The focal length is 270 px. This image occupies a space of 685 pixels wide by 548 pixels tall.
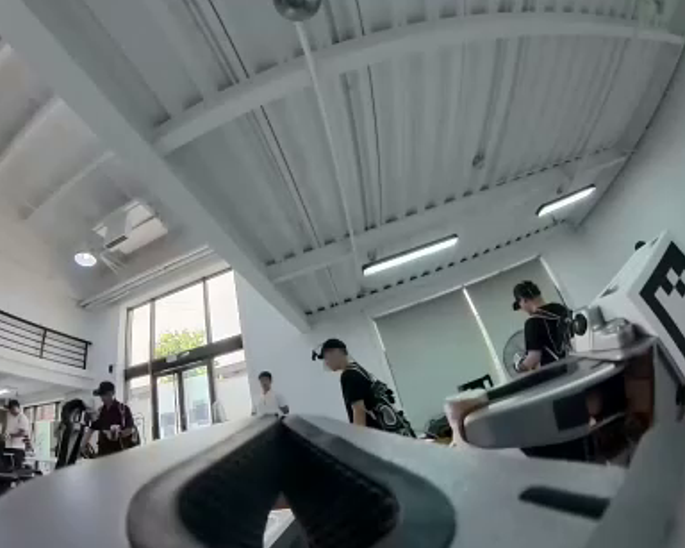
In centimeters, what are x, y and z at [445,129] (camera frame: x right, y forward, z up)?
(94.8, 226.2, 126.9)

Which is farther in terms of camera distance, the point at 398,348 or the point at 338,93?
the point at 398,348

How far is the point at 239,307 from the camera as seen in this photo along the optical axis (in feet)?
17.319

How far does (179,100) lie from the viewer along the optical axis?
1304 millimetres

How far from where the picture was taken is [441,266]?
5040mm

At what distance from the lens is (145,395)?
4.986 meters

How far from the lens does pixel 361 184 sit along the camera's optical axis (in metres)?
2.551

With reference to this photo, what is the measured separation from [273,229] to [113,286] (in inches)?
237.17

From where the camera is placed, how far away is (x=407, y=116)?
203.8 centimetres

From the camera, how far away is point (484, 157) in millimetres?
2728

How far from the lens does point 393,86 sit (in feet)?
5.814

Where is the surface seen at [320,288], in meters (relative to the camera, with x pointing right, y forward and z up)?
(-0.341, 4.181, -0.221)

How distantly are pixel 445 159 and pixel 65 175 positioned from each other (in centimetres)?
692.4

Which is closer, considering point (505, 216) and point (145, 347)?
point (505, 216)

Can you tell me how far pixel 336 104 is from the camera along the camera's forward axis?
5.799 feet

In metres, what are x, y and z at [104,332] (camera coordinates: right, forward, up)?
(-6.464, 5.454, -1.630)

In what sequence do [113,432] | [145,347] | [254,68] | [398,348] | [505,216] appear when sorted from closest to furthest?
1. [254,68]
2. [113,432]
3. [505,216]
4. [398,348]
5. [145,347]

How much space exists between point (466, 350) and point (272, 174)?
4.419m

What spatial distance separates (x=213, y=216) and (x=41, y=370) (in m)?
6.444

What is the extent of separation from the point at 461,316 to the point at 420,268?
4.060ft

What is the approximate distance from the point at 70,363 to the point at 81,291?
84.74 inches

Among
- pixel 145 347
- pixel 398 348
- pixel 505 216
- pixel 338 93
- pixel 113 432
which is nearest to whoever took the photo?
pixel 338 93

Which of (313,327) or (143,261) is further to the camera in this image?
(143,261)
